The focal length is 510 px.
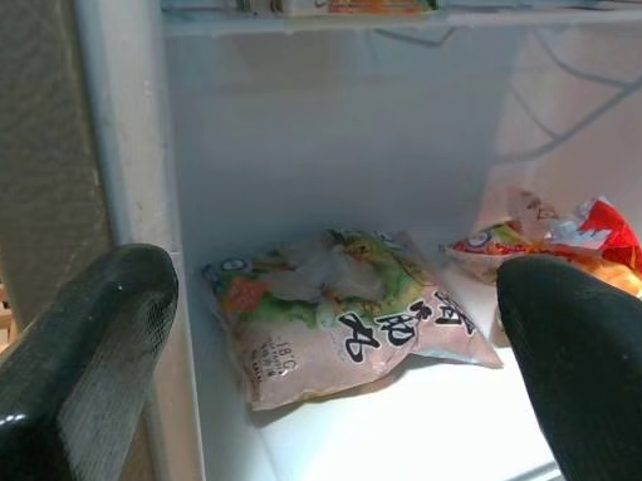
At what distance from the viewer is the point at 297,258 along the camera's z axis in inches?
14.08

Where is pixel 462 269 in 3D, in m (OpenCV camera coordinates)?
(0.101, 0.021, 0.371)

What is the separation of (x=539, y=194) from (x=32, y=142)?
1.474 ft

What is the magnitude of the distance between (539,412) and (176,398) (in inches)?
3.45

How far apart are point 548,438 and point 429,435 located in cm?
18.3

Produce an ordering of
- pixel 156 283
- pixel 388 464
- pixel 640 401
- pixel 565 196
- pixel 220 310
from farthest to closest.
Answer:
pixel 565 196, pixel 220 310, pixel 388 464, pixel 156 283, pixel 640 401

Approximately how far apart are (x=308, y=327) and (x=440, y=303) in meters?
0.083

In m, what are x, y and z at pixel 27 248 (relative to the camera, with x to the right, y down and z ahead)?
(-0.056, 0.002, 0.094)

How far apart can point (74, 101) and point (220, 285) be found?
244mm

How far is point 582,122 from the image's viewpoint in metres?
0.415

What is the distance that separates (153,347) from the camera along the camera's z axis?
0.094m

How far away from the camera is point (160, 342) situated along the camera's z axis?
0.323 feet

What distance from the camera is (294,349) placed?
26.4cm

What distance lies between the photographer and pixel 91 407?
65mm

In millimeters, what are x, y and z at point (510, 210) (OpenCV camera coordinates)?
(147, -23, 405)

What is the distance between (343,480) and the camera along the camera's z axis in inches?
9.18

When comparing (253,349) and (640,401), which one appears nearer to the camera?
(640,401)

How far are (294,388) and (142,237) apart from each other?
0.172 m

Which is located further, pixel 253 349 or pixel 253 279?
pixel 253 279

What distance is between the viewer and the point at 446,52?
1.206ft

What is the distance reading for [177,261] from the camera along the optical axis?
0.110 meters

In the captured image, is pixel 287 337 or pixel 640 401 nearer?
pixel 640 401

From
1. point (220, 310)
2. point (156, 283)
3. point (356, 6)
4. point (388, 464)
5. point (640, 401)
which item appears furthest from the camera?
point (220, 310)
